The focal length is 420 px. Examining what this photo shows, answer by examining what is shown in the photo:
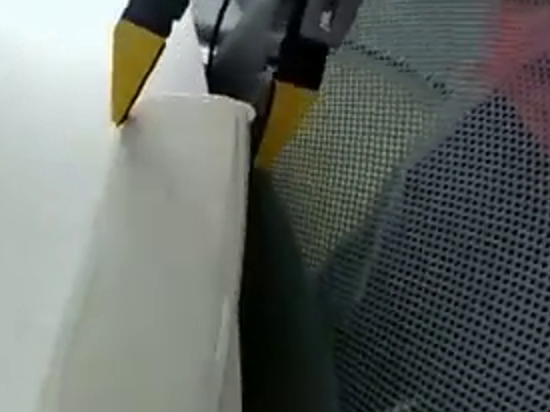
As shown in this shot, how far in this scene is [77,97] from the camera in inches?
8.21

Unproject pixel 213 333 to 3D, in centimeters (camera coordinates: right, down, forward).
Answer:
(-1.9, 4.0, 12.9)

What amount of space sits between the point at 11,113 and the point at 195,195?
11.3cm

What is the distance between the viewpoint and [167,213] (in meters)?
0.15

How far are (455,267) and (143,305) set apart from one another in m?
0.14

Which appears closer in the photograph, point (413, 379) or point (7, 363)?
point (7, 363)

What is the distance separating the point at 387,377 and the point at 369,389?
0.01 meters

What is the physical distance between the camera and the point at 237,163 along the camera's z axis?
17.2 cm

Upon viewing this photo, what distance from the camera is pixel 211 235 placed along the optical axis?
0.15 m

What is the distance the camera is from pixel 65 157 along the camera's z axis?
176 millimetres

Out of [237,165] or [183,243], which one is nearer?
[183,243]

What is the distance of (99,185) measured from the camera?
6.75 inches

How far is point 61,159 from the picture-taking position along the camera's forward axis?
0.17 m

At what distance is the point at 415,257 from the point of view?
204 millimetres

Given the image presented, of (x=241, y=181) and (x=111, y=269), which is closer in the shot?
(x=111, y=269)

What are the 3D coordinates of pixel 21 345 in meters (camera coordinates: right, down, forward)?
(-0.082, 0.044, 0.114)

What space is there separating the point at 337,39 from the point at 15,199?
0.16 m
